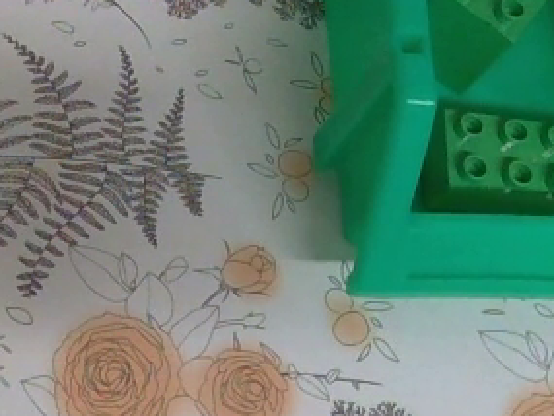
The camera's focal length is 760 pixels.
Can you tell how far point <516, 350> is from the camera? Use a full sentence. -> In this image, the depth of point <516, 350> is roughly 10.9 in.
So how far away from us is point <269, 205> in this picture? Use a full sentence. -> Relative to the camera, point <269, 205> sits at a depth of 10.7 in.
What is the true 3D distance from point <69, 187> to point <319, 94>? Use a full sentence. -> The segment joining point <69, 187> and point <319, 94> has a length of 4.0 in.
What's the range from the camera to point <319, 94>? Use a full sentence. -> The distance between the camera and point <319, 94> comes out to 11.5 in.
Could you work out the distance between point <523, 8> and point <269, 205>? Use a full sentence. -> Point <523, 8> and point <269, 205> sit about 4.3 in from each other.
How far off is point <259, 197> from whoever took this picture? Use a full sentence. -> Point <259, 197> appears at a camera distance of 10.7 in.
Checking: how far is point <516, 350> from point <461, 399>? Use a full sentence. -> The Euclidean distance from point <516, 350> to point <461, 399> measures 1.1 in.
